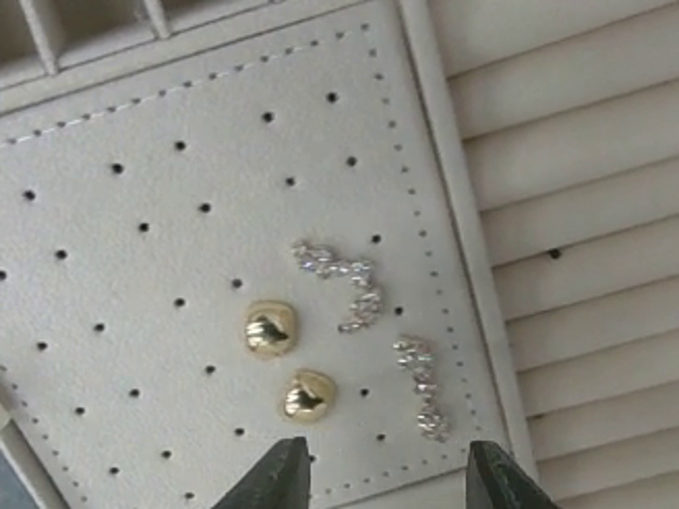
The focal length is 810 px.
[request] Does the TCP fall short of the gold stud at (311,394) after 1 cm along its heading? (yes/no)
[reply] Yes.
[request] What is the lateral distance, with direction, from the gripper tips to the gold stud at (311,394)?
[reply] Best guess: 1.6 cm to the left.
